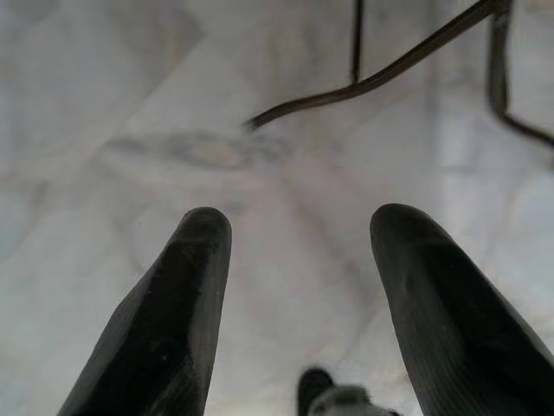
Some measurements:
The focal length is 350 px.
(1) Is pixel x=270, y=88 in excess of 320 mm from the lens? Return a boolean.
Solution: True
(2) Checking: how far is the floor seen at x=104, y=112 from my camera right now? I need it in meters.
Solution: 0.801 m
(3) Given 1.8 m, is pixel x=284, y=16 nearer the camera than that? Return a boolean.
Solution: True
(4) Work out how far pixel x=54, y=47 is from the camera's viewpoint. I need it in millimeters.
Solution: 830 mm
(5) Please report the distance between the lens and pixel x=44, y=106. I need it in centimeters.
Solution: 80.9 cm
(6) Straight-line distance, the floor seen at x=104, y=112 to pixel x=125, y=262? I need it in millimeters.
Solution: 357 mm
